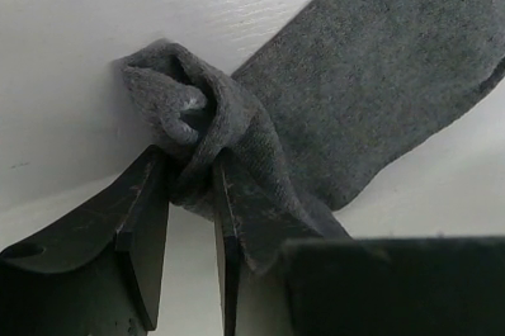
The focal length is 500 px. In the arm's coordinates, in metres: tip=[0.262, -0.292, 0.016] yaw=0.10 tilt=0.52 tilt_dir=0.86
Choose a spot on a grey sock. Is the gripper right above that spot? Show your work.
Grey sock: at (424, 24)
Going straight down, the gripper lands at: (189, 154)
Error right in the picture ≈ 0.082 m
Error up in the picture ≈ 0.029 m
Picture right, in the arm's axes = (cos(yaw), sin(yaw)) = (cos(0.10), sin(0.10)) = (0.995, 0.100)
Picture up, in the arm's axes = (-sin(yaw), cos(yaw)) = (-0.100, 0.995)
Move = error right × picture right + error up × picture up = 0.082 × (0.995, 0.100) + 0.029 × (-0.100, 0.995) = (0.079, 0.037) m
New position = tip + move = (0.262, -0.292) + (0.079, 0.037) = (0.341, -0.255) m
Length of the move = √(0.079² + 0.037²) = 0.087 m
Lined up (within 0.02 m)? 0.087 ≥ 0.02, so no
